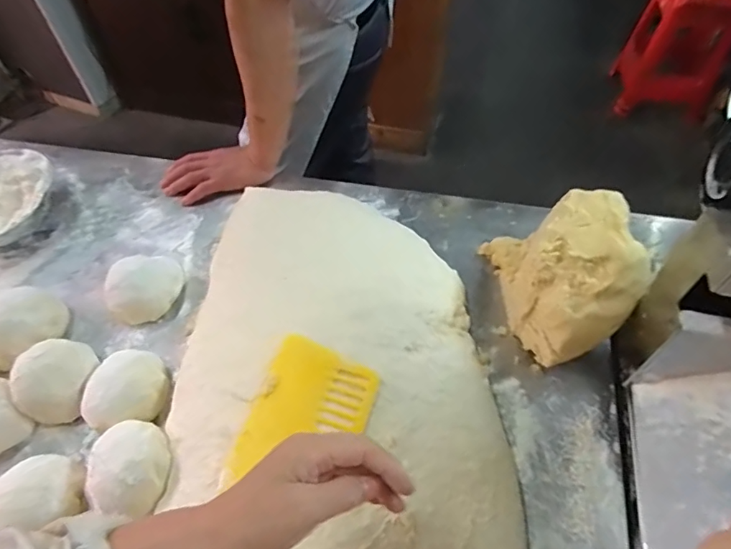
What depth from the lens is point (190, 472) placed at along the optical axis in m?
0.49

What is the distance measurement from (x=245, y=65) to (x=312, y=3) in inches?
7.69

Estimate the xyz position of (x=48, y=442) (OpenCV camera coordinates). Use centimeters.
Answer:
(-36.9, 19.5, 56.7)

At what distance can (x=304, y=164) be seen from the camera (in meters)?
1.11

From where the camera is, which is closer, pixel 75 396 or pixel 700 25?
pixel 75 396

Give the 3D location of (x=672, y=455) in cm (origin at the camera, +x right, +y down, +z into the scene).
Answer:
(29.3, 17.3, 46.5)

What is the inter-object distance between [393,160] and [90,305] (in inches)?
55.44

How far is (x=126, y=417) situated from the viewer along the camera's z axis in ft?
1.79

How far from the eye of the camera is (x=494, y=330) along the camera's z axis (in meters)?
0.63

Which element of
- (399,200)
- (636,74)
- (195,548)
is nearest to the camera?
(195,548)

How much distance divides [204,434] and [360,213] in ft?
1.19

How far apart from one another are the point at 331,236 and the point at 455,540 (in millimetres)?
372

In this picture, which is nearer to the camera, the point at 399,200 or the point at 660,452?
the point at 660,452

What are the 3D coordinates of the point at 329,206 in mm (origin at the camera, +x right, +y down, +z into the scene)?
(-51, -96, 691)

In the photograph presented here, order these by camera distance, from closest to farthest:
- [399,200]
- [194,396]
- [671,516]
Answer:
[671,516], [194,396], [399,200]

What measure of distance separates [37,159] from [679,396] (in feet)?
2.99

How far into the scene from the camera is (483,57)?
7.017 ft

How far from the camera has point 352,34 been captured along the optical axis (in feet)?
2.82

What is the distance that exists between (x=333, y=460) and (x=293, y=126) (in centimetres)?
80.8

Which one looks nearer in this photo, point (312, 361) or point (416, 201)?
point (312, 361)

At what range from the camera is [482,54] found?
7.031 feet

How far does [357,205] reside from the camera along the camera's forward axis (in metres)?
0.72

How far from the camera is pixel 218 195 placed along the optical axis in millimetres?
777
